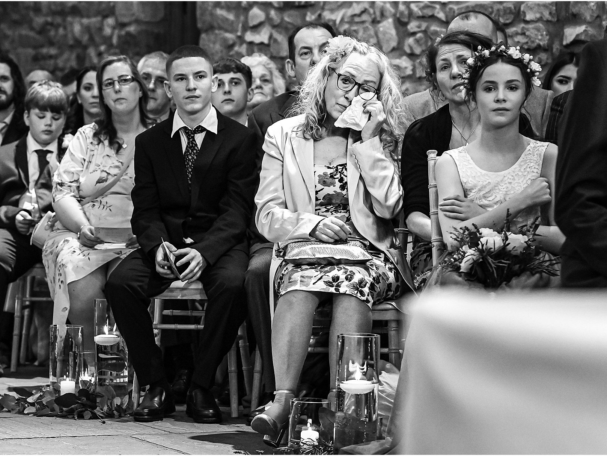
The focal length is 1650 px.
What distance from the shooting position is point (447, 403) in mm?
1472

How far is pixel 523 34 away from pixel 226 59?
264 centimetres

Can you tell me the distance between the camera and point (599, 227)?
1990 mm

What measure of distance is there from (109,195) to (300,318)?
275cm

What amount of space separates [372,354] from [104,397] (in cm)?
231

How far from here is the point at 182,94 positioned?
809 cm

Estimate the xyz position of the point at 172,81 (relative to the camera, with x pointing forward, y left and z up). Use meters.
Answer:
(8.17, 0.65, 0.72)

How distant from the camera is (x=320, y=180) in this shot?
700 centimetres

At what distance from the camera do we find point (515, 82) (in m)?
6.39

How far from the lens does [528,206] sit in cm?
608

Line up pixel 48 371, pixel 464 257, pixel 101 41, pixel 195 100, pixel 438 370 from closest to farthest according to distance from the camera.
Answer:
pixel 438 370, pixel 464 257, pixel 195 100, pixel 48 371, pixel 101 41

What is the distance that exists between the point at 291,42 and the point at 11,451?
4.51 meters

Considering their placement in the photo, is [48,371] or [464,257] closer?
[464,257]

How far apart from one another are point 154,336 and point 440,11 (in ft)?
16.8

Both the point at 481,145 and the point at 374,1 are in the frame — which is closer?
the point at 481,145

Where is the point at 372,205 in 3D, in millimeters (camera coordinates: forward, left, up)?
(6885, -289, 95)

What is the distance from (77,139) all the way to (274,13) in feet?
14.6

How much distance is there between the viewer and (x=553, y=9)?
11292 millimetres

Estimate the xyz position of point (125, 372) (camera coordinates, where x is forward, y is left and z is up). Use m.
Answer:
(7.56, 0.81, -0.66)

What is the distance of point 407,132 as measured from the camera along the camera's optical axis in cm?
734

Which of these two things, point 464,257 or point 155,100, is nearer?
point 464,257

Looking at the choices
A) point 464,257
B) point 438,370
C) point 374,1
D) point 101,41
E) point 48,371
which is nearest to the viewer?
point 438,370

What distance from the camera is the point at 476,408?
4.59ft
